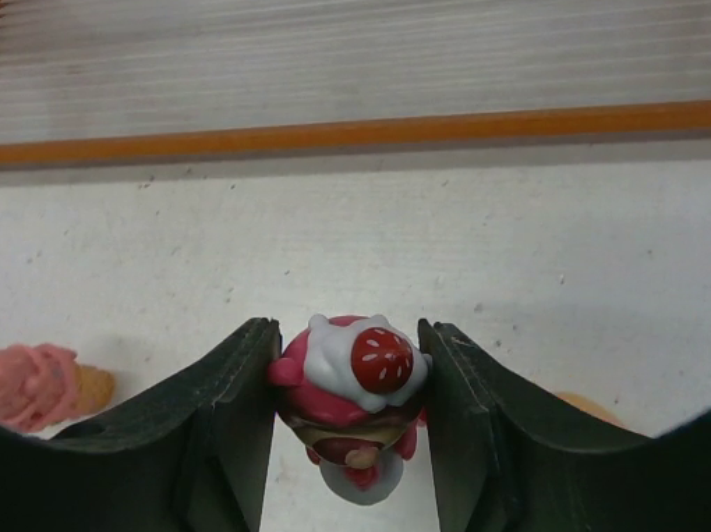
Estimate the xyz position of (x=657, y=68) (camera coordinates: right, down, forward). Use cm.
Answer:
(14.8, -9.7, 26.3)

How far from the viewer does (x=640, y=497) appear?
44mm

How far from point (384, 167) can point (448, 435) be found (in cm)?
18.6

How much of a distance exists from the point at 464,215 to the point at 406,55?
102 millimetres

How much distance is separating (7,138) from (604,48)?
361mm

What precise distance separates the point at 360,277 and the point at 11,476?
0.224 meters

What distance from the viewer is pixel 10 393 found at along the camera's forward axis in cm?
21.2

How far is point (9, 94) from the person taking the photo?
360 millimetres

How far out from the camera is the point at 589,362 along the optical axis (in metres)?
0.229

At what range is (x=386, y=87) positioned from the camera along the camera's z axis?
0.966ft

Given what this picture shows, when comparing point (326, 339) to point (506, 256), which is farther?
point (506, 256)

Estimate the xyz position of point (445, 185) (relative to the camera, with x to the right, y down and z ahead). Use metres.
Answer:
(0.044, -0.039, 0.268)

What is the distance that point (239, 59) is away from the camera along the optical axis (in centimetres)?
32.5

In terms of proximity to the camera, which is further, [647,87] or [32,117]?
[32,117]

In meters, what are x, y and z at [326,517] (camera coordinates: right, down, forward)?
(-0.012, 0.106, 0.235)

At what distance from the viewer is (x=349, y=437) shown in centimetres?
12.5

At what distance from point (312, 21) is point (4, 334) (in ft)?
0.820

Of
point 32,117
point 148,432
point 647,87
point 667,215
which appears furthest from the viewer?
point 32,117

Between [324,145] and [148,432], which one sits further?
[324,145]

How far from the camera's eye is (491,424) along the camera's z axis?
0.263ft

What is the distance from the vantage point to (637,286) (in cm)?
23.4

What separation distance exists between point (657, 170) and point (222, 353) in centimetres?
22.1

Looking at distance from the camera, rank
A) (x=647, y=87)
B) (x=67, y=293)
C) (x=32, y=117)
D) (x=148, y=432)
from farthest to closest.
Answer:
(x=32, y=117), (x=67, y=293), (x=647, y=87), (x=148, y=432)
